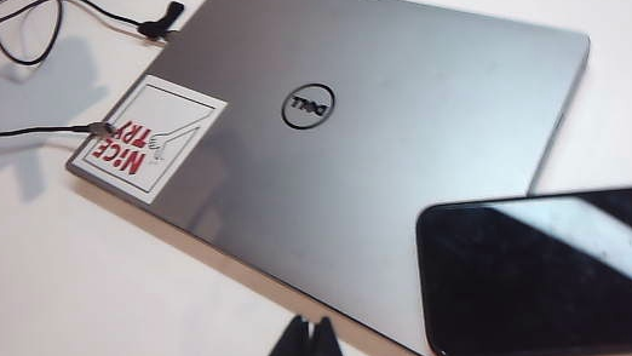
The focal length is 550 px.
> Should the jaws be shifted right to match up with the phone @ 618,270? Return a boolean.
True
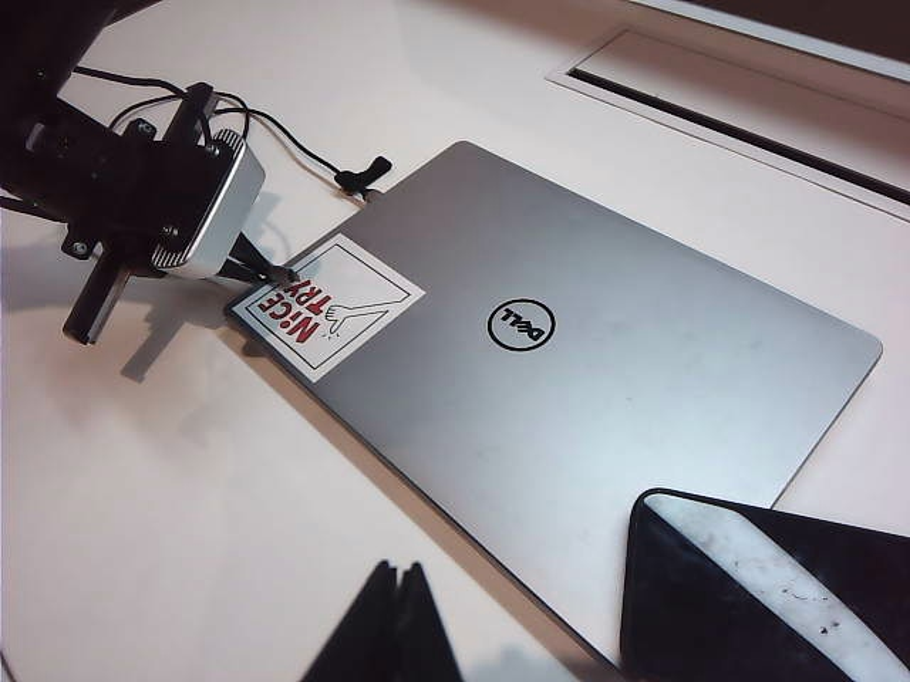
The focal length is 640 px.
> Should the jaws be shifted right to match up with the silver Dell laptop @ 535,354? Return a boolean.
True
